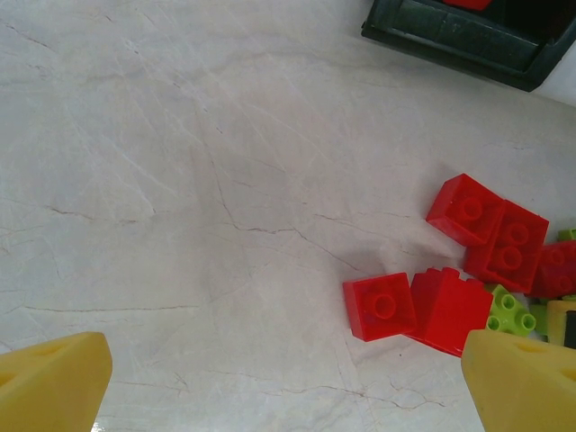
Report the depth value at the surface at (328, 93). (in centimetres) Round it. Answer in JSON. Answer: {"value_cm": 23}
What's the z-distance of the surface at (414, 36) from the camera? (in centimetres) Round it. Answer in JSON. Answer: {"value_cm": 21}
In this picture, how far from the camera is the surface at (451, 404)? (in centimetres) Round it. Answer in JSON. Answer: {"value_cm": 21}
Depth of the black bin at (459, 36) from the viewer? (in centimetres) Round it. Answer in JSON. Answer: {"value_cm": 21}
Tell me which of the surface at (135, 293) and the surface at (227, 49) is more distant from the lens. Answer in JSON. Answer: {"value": "surface at (227, 49)"}
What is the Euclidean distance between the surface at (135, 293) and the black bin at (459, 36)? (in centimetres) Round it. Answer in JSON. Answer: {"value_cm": 24}
